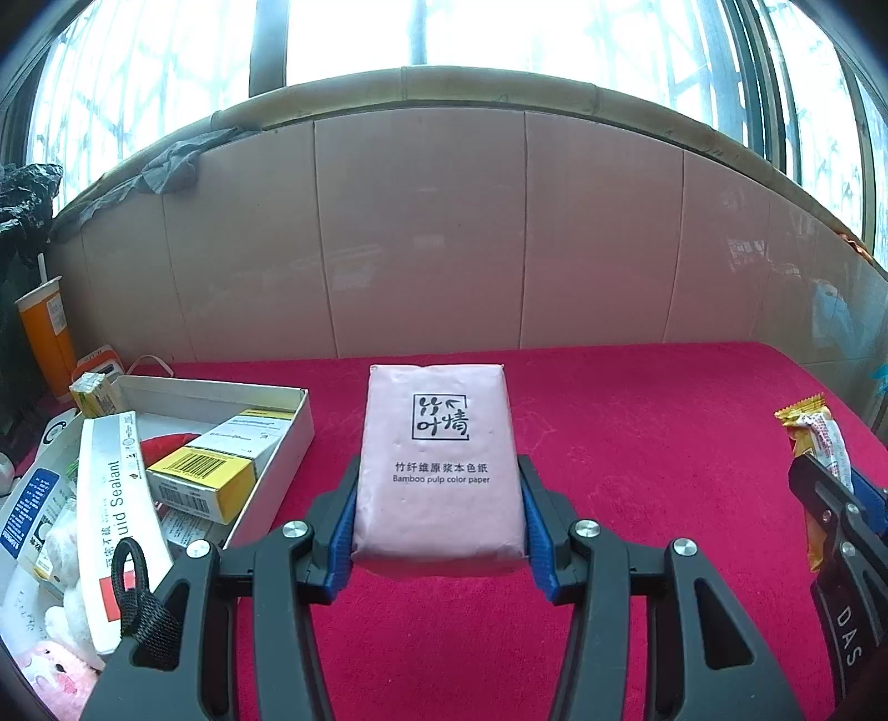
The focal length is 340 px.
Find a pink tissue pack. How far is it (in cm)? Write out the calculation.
Location: (439, 481)
Edges: (359, 471), (518, 470)
Size in the image = √((518 - 359)² + (471 - 470)²) = 159 px
Physical size ≈ 4.2 cm
Distance = focal length · physical size / size in the image = 340 · 4.2 / 159 = 9.0 cm
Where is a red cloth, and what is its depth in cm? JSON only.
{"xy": [661, 441], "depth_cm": 21.3}
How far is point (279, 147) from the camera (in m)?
0.240
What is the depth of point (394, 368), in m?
0.108
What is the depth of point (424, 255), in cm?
30.2
